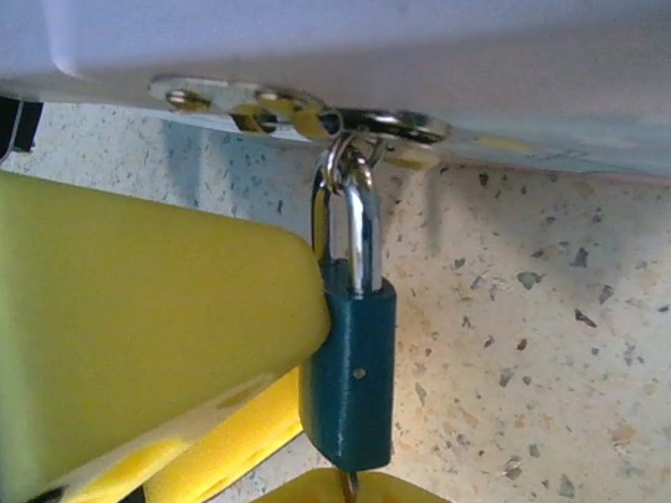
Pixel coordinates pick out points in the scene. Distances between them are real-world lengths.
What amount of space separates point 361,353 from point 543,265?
0.040 m

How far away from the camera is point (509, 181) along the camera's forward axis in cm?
10.6

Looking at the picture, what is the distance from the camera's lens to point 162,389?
0.058 meters

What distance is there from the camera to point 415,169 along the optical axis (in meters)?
0.121

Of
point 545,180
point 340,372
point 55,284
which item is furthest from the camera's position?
point 545,180

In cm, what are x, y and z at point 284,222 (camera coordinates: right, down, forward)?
(-1.3, -0.7, 15.1)

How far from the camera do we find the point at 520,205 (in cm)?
10.4

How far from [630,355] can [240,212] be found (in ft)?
0.358

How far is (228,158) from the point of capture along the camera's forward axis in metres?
0.171

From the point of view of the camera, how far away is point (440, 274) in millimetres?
115

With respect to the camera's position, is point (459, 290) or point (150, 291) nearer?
point (150, 291)

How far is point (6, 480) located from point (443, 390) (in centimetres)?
8.1

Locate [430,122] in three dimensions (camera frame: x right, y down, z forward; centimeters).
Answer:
(1.1, -1.5, 6.9)

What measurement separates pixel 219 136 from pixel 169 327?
12.2 centimetres

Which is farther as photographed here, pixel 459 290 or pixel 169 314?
pixel 459 290

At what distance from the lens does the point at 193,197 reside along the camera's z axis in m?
0.182

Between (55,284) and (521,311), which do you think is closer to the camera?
(55,284)

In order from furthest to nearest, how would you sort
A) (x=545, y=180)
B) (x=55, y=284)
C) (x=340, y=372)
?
1. (x=545, y=180)
2. (x=340, y=372)
3. (x=55, y=284)

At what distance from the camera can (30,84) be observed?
0.088 m

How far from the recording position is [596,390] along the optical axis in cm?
9.2

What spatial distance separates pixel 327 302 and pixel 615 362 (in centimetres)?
4.9

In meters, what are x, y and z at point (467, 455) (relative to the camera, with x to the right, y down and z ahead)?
(0.025, 0.039, 0.108)

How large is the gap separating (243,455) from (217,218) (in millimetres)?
56
